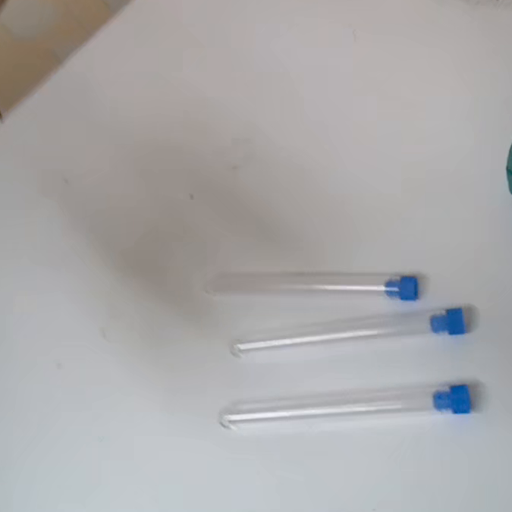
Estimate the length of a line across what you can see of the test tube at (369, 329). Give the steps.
Real size ≈ 16.6 cm
Edges: (233, 342), (465, 320)
Size in pixels = √((465 − 233)² + (342 − 320)²) = 233 px
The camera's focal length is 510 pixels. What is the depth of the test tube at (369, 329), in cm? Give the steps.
Depth = focal length × real size / size in pixels = 510 × 16.6 / 233 = 36.3 cm
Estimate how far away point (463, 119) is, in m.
0.418
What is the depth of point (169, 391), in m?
0.382
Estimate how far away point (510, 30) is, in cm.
44.9
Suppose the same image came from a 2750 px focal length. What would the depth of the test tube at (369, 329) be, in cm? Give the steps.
Depth = focal length × real size / size in pixels = 2750 × 16.6 / 233 = 195.9 cm
